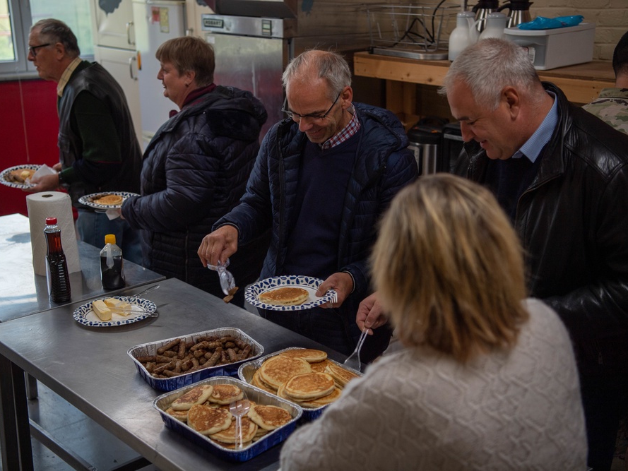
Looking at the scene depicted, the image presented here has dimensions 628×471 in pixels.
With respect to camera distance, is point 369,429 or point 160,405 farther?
point 160,405

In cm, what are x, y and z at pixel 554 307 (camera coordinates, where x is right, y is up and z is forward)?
(66, -20, 191)

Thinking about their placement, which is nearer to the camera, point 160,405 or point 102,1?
point 160,405

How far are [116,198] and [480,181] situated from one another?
2000 millimetres

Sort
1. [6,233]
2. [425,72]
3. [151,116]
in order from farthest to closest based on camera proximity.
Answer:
1. [151,116]
2. [425,72]
3. [6,233]

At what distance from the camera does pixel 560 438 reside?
47.8 inches

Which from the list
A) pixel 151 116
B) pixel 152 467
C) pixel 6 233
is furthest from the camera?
pixel 151 116

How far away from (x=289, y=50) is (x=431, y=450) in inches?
147

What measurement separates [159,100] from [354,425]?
16.9 feet

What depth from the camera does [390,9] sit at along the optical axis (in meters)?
4.98

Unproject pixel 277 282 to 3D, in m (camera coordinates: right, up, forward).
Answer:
(-0.13, -0.17, 2.52)

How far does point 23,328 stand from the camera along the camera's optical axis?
2405mm

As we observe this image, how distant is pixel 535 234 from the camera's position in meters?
2.00

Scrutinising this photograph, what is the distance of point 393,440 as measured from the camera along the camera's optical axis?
45.9 inches

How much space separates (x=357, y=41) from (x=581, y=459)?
13.1 ft

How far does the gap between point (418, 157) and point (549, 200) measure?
104 inches

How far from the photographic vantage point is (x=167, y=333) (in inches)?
92.7

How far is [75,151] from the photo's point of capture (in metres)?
3.88

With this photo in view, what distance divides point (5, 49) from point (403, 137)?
5257mm

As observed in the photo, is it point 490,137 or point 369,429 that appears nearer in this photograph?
point 369,429

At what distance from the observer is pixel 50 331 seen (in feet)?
7.81

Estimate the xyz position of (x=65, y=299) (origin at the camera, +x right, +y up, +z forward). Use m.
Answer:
(-0.94, -0.24, 2.63)

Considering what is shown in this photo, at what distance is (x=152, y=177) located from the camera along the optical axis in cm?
319
